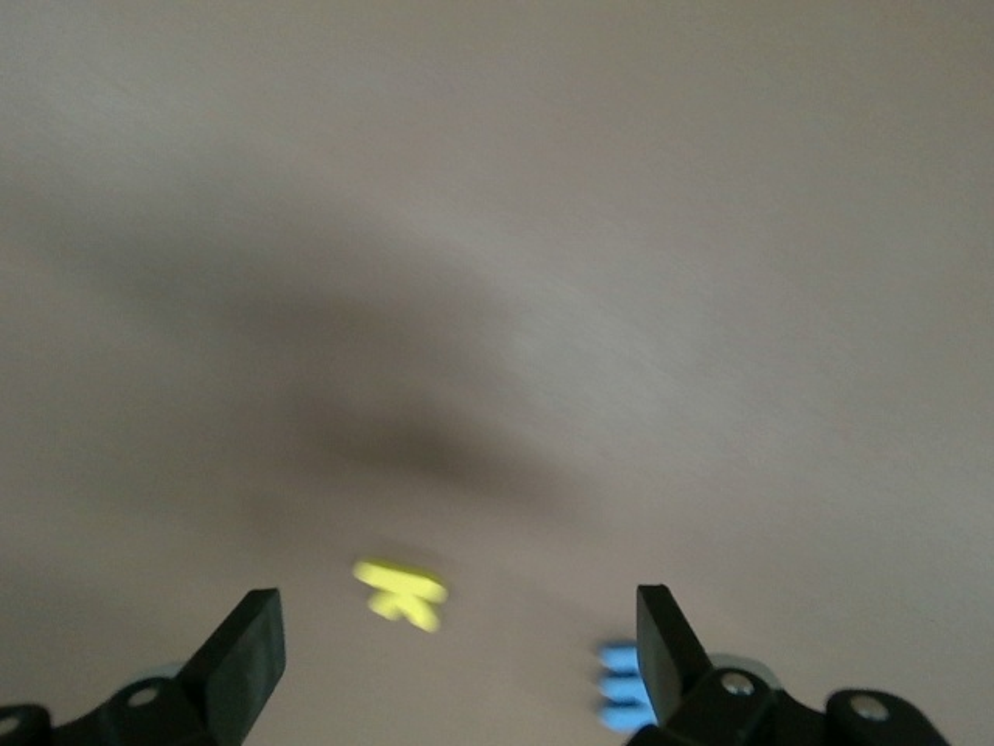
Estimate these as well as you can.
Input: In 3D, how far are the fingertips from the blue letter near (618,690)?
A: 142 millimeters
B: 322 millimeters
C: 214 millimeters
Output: A
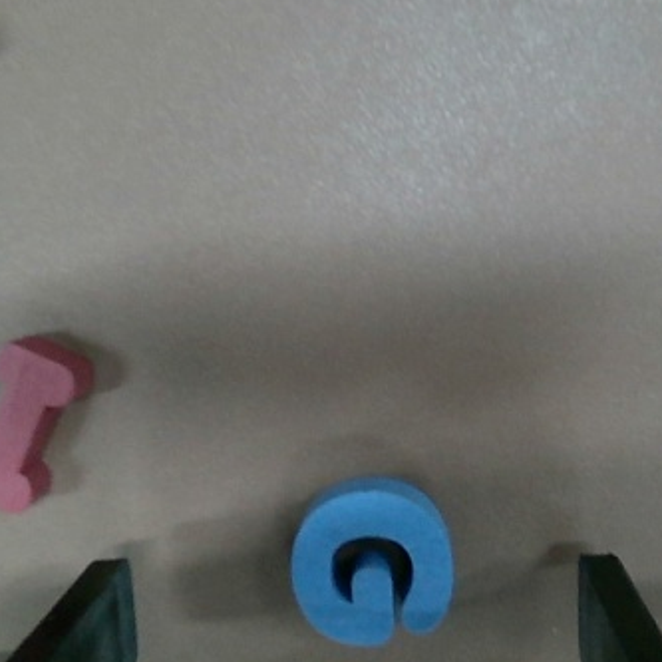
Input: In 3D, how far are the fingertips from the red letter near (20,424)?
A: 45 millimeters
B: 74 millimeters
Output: B
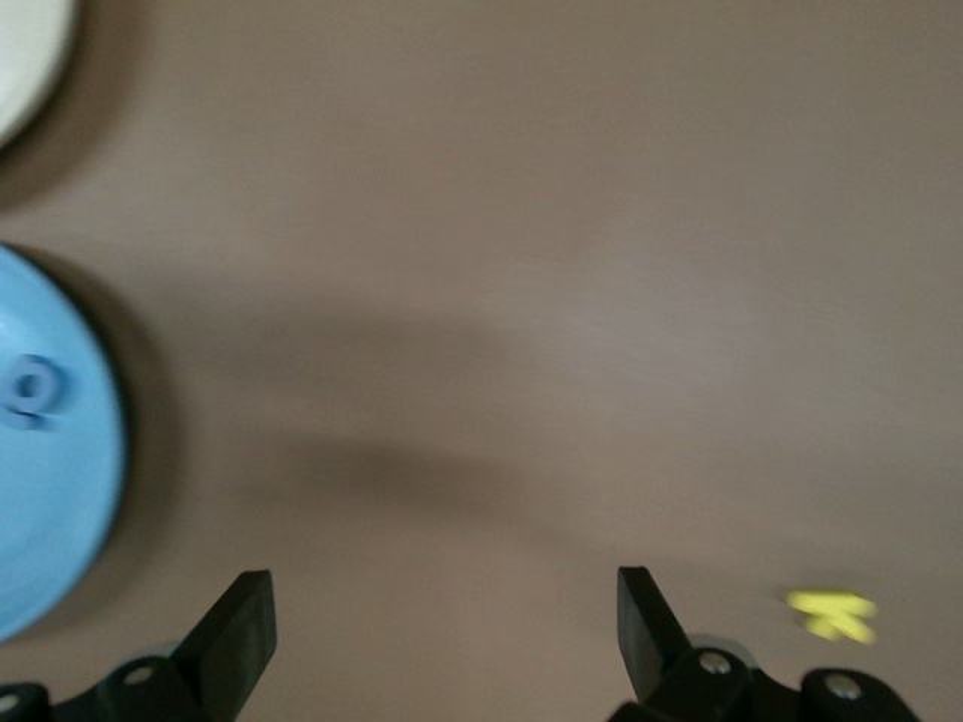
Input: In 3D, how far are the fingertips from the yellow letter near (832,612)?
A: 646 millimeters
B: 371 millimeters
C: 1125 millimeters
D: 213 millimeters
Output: D
